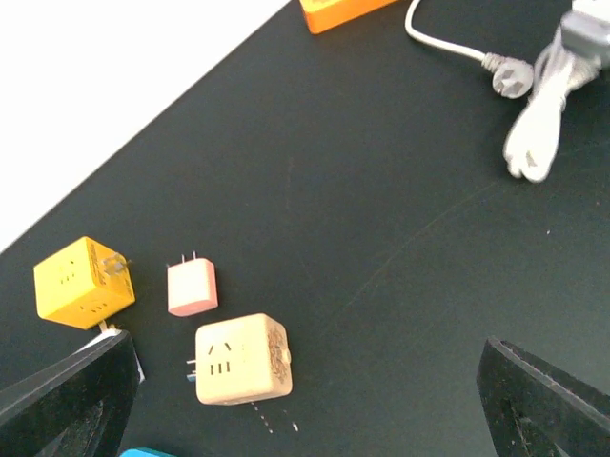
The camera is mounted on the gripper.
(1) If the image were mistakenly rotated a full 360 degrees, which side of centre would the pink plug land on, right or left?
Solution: left
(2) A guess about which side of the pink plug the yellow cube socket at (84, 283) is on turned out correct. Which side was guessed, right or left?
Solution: left
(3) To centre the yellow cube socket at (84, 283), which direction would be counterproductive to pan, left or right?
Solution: right
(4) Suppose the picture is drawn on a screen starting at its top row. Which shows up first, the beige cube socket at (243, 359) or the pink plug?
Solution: the pink plug
